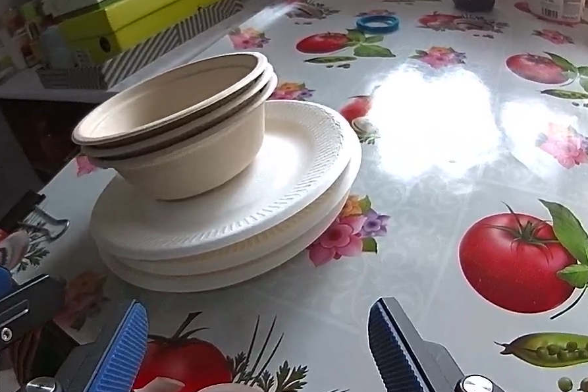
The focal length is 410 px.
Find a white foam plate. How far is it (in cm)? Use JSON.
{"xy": [305, 154], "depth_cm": 24.7}
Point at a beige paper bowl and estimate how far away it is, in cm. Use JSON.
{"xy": [195, 166], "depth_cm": 21.9}
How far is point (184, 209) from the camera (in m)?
0.238
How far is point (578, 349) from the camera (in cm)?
12.9
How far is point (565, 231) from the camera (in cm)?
17.7
